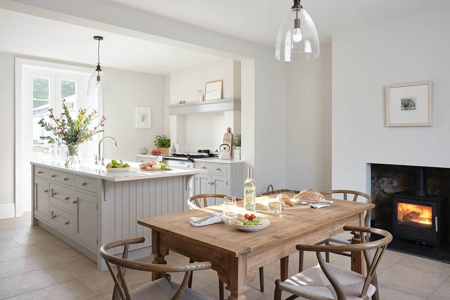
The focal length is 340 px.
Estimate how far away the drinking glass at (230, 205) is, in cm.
209.8
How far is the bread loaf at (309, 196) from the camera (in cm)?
251.6
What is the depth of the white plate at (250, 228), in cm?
175.8
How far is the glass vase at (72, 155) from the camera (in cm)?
417.6
